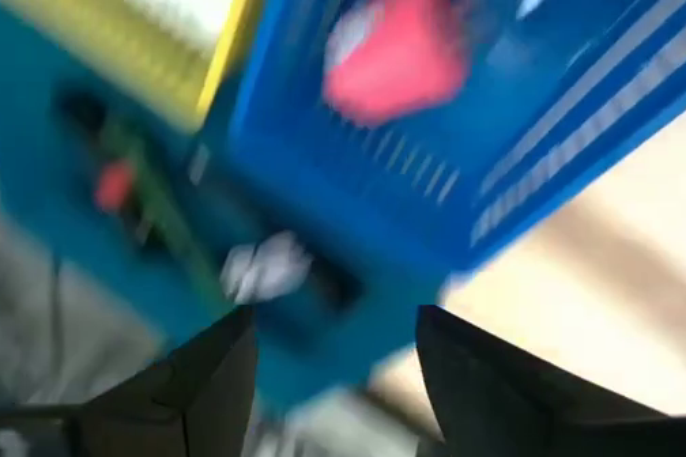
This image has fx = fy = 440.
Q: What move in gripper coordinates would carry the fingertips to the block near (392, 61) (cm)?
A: right by 2; up by 6; forward by 8
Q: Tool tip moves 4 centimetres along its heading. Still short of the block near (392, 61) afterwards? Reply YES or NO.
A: YES
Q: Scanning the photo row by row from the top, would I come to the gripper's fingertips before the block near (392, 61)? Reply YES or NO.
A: NO
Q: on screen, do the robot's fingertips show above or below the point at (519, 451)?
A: above
